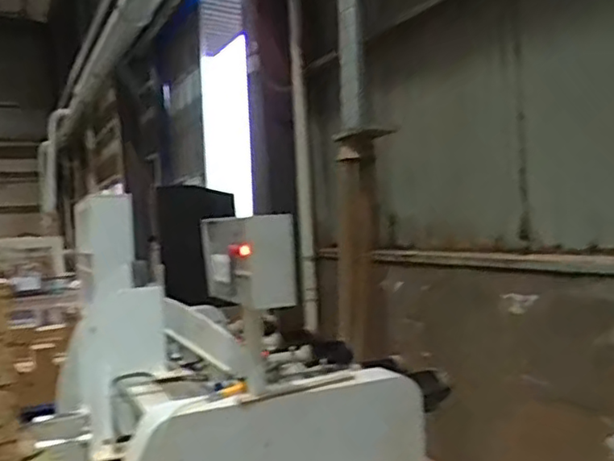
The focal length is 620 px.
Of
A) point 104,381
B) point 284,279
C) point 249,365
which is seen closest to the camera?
point 284,279

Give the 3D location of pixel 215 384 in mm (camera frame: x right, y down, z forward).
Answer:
(-363, 609, 2447)

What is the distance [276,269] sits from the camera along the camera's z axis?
1.672 m

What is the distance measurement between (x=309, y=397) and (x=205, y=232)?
2.085 ft

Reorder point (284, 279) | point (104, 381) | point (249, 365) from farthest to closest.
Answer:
point (104, 381) → point (249, 365) → point (284, 279)

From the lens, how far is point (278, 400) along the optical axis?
180.4 cm

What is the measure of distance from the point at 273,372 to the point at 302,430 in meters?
0.561

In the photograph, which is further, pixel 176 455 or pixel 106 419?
pixel 106 419

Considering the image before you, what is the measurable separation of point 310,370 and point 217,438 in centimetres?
62.3

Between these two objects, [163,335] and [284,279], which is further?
[163,335]

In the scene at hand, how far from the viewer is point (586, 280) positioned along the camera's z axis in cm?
267.2

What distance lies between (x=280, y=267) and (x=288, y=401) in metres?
0.422

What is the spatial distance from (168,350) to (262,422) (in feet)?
3.647

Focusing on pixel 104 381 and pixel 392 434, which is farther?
pixel 104 381

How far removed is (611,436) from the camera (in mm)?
2570

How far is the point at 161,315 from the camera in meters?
2.806

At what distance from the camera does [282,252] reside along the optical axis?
166.9 centimetres

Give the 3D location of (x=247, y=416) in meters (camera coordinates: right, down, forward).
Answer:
(-0.174, 0.544, 1.808)

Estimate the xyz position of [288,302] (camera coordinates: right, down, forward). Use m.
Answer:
(-0.050, 0.198, 1.691)

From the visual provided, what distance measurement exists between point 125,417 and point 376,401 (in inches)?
47.46

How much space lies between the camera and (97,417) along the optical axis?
2648 mm

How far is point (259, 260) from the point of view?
1.682m

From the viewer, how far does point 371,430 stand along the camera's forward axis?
1924 millimetres
